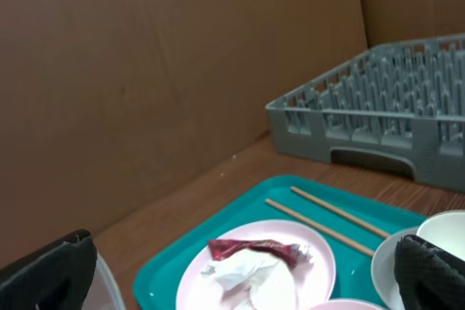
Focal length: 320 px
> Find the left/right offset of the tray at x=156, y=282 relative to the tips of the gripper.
121 mm left
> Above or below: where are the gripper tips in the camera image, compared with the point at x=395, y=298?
above
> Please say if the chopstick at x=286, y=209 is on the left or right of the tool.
right
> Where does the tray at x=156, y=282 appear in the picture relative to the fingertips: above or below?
below
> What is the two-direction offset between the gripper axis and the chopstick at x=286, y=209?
60 mm right; 239 mm down
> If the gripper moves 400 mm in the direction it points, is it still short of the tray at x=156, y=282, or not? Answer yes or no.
no
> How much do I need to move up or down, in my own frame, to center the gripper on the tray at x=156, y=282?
289 mm down
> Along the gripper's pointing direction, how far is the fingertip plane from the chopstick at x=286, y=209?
about 311 mm
